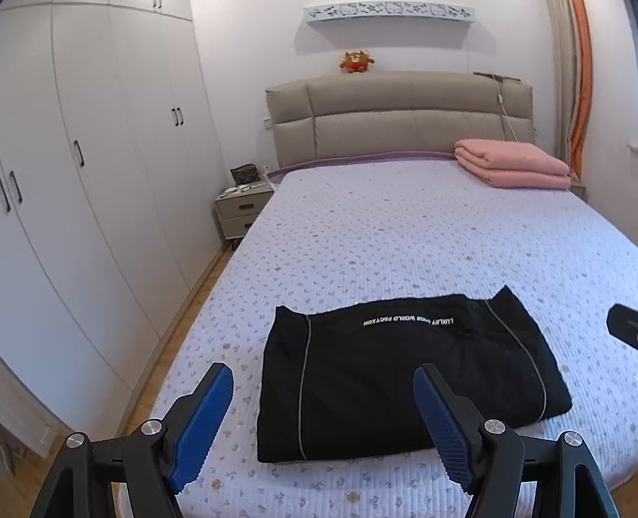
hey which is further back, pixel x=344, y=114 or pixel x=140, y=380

pixel x=344, y=114

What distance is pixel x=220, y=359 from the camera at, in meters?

0.61

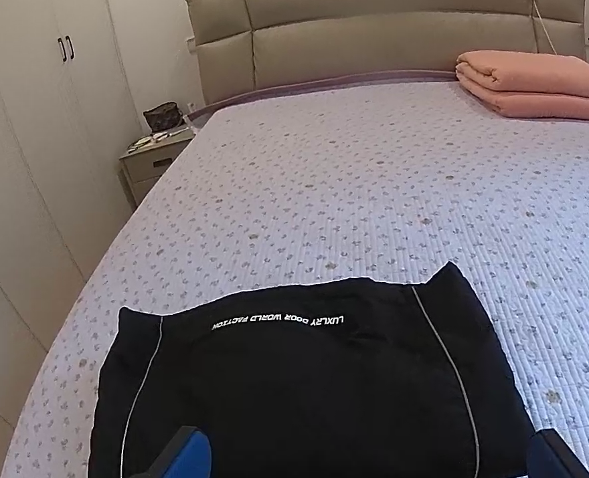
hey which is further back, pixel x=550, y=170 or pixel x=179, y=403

pixel x=550, y=170

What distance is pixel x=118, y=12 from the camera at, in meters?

1.94

